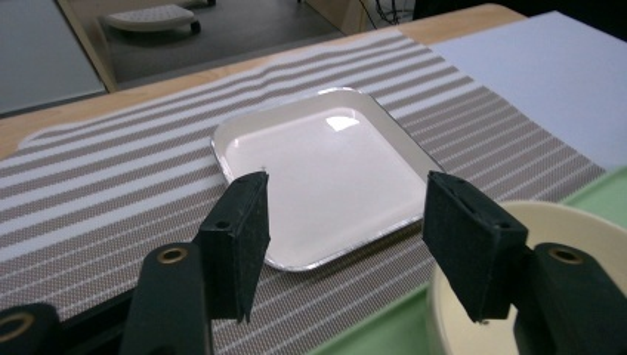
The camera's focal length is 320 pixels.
Estimate the camera's range to the point at <315, 119>. Tell me briefly. About 30 centimetres from the camera.
Estimate the camera's range to the point at <584, 64>. Tell me briefly. About 39 centimetres from the camera.
Estimate the camera's range to the point at <386, 281>. Tell me briefly. About 20 centimetres from the camera.
Estimate the camera's range to the point at <71, 238>. Tell me briefly. About 22 centimetres from the camera.
Estimate the camera's range to the point at <365, 102>. Tell me briefly. About 30 centimetres from the camera.
